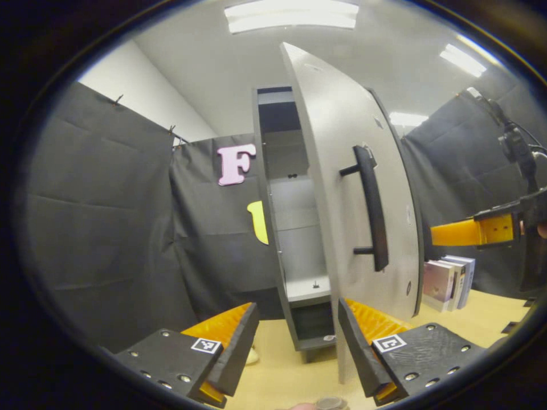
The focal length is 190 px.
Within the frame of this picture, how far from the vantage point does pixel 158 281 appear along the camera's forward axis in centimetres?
79.4

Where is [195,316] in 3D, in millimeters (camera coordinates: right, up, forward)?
(-535, -818, 908)

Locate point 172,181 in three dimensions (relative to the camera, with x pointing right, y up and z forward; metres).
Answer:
(-0.725, 0.190, 1.151)

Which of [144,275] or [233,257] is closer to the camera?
[144,275]

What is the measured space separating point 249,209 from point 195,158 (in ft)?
2.02

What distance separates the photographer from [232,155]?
4.114 feet

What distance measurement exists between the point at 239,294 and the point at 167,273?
455 millimetres

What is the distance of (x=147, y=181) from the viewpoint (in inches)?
37.12

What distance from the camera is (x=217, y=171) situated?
3.970 feet

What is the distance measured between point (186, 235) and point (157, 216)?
0.761 ft

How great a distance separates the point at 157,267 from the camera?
830 millimetres

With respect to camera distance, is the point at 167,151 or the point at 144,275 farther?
the point at 167,151

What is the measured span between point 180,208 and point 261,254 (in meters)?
0.63

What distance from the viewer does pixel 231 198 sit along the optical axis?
1.15 m

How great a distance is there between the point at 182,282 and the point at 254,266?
0.50 metres

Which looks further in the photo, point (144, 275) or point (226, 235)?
point (226, 235)

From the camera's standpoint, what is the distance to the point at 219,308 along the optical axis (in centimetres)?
95.0

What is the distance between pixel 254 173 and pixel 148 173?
731 millimetres

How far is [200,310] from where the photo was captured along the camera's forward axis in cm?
94.4

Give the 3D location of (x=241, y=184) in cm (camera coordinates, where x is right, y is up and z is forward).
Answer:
(-20.8, 15.3, 117.0)

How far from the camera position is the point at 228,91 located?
1.87m
